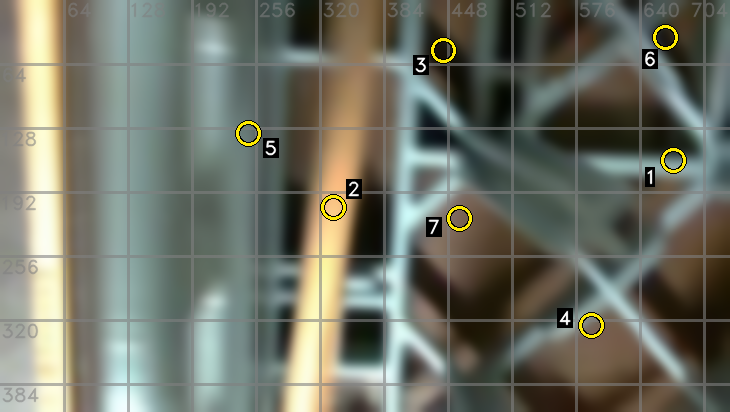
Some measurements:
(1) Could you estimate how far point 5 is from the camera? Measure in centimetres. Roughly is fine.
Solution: approximately 16 cm
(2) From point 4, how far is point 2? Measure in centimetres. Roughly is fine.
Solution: approximately 7 cm
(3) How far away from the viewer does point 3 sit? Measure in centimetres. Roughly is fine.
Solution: approximately 19 cm
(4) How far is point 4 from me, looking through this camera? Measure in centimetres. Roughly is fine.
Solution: approximately 21 cm
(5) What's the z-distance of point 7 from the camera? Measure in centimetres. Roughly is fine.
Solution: approximately 20 cm
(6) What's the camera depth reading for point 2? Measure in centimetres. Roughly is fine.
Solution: approximately 19 cm
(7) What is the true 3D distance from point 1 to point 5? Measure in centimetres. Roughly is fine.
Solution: approximately 9 cm
